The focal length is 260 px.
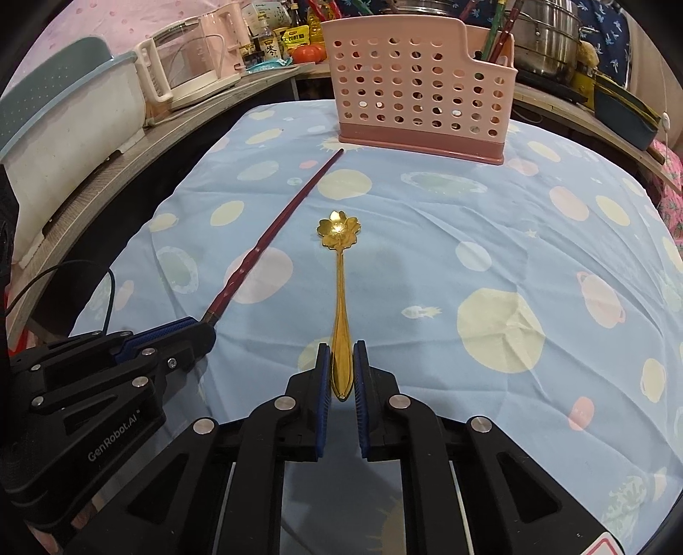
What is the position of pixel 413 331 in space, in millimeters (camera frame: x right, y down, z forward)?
(36, 23, 129)

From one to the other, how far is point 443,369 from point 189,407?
134 millimetres

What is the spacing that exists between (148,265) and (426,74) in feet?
0.98

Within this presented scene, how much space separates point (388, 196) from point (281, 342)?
0.439 feet

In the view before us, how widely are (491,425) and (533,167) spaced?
275 mm

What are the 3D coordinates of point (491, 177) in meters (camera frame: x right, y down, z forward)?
(0.134, -0.099, 0.198)

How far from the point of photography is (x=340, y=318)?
136 mm

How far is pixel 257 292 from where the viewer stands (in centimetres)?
15.6

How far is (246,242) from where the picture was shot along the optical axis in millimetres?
184

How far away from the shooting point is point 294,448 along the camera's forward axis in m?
0.06

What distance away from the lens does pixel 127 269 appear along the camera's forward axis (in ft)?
0.63

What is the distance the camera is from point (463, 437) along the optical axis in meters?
0.06

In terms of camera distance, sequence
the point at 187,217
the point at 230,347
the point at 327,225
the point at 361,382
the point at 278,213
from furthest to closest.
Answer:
the point at 187,217 → the point at 278,213 → the point at 327,225 → the point at 230,347 → the point at 361,382

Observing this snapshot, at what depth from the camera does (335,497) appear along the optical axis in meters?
0.09

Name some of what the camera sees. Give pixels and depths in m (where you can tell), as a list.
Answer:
- pink kettle (197, 56)
- gold spoon (340, 273): 0.155 m

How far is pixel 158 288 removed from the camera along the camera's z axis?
0.17m

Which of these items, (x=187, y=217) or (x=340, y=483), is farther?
(x=187, y=217)

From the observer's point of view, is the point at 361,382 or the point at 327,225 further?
the point at 327,225
